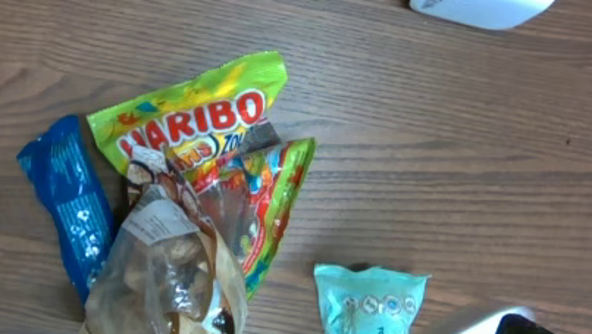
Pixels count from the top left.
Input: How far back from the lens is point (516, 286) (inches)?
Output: 16.7 inches.
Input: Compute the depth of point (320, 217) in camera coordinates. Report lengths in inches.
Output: 15.0 inches.
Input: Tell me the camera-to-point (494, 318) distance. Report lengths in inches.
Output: 16.5 inches.
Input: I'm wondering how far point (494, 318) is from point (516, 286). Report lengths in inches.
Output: 1.3 inches.
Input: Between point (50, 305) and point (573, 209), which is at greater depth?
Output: Point (573, 209).
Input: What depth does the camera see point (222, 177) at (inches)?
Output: 12.1 inches.
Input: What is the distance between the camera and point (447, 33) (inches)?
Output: 15.7 inches.
